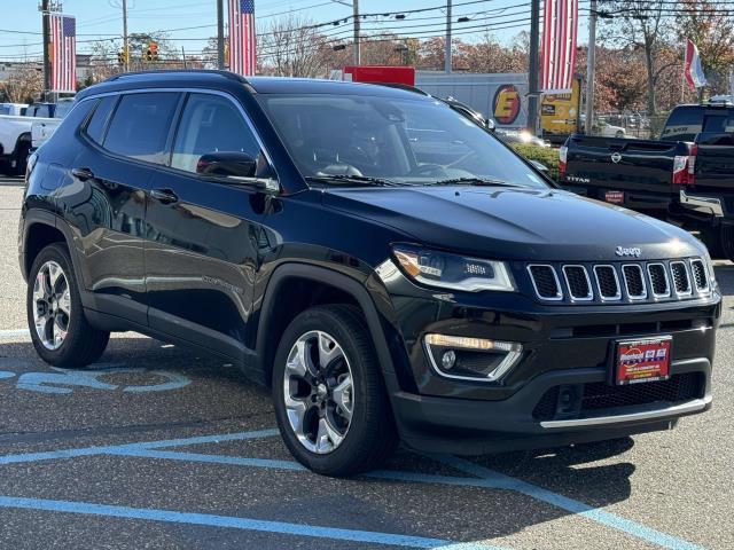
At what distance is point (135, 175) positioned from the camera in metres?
6.32

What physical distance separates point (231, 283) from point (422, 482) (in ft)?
4.55

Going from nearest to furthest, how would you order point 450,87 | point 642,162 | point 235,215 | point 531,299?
point 531,299
point 235,215
point 642,162
point 450,87

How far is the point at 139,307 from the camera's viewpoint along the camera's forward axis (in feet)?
20.6

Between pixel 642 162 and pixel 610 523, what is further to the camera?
pixel 642 162

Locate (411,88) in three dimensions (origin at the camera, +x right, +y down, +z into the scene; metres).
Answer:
(0.27, -1.16, 6.86)

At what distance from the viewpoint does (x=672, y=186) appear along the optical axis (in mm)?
12648

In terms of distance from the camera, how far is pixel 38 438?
18.3ft

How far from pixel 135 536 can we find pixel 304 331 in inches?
48.3

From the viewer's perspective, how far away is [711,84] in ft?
190

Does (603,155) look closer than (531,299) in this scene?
No

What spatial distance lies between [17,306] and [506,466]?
5.55 metres

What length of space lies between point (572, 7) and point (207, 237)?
23.1m

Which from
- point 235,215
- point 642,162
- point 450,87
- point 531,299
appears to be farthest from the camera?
point 450,87

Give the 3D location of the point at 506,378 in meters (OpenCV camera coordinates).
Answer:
(0.56, 0.42, 4.43)

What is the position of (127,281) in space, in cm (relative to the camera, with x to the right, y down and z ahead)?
(-137, 4, 635)

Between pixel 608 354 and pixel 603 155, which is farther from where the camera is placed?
pixel 603 155

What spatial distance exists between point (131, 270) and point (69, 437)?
1.10 metres

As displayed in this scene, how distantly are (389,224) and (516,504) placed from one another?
4.32 ft

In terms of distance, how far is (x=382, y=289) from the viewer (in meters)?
4.60

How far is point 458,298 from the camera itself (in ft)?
14.5

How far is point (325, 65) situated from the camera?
7775 cm

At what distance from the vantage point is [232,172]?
5.33 meters
